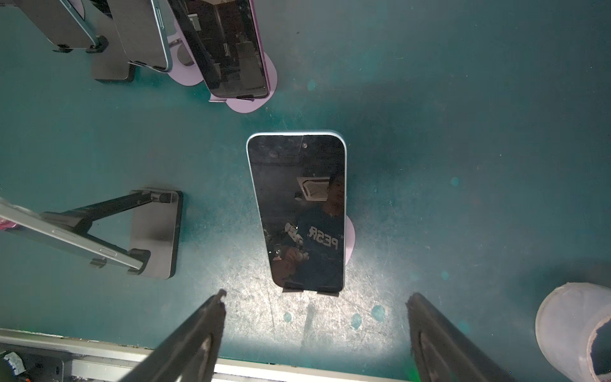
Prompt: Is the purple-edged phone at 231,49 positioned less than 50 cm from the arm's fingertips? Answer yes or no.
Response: yes

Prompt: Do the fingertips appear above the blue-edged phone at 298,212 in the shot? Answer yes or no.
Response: No.

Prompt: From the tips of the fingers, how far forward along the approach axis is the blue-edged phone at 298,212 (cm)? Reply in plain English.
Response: To be level with the blue-edged phone at 298,212, the gripper must still advance 8.0 cm.

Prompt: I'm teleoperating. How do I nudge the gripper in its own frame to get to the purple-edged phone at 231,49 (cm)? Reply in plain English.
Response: Measured from the fingertips in gripper coordinates, the purple-edged phone at 231,49 lies 7.9 cm to the left, 10.3 cm up and 17.8 cm forward.

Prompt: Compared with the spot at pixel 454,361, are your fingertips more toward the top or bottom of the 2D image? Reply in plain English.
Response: The fingertips are nearer the top of the 2D image than the spot at pixel 454,361.

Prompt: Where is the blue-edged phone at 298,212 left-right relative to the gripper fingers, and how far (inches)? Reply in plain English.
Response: In the left-right direction, the blue-edged phone at 298,212 is displaced from the claw by 0.5 in to the left.

